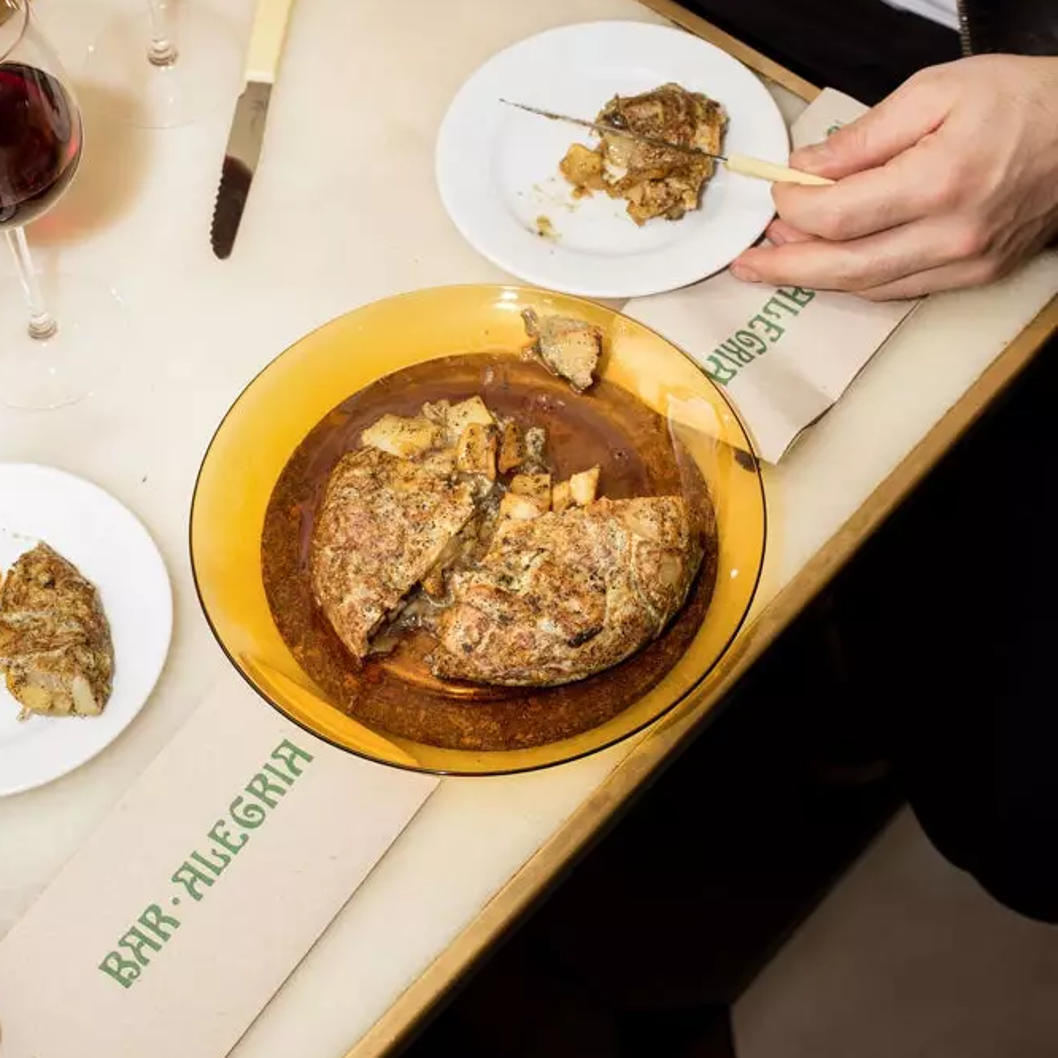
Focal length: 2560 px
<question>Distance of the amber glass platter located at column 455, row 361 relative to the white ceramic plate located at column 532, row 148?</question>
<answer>Around 0.14 m.</answer>
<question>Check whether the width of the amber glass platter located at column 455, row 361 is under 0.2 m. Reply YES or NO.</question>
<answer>NO</answer>
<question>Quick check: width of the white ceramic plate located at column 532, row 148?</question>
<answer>Around 0.18 m, I'd say.</answer>
